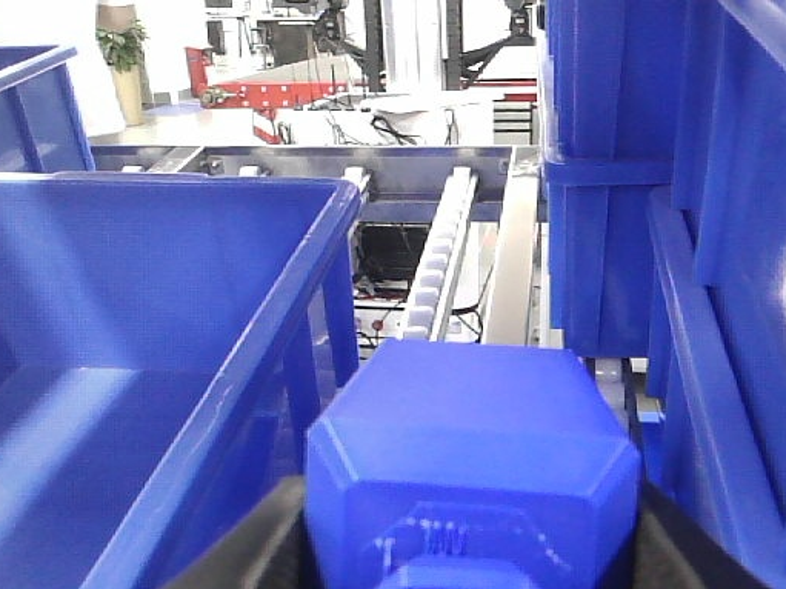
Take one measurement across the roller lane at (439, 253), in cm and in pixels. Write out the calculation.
True size ≈ 4.3 cm
Edge pixels: (424, 250), (461, 258)
Size in pixels = √((461 - 424)² + (258 - 250)²) = 38 px
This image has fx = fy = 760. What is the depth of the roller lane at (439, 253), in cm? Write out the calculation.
Depth = focal length · true size / size in pixels = 760 · 4.3 / 38 = 86.0 cm
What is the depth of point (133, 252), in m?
0.58
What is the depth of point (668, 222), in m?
0.49
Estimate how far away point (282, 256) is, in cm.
57.3
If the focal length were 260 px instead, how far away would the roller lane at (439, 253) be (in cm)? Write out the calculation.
Depth = focal length · true size / size in pixels = 260 · 4.3 / 38 = 29.4 cm
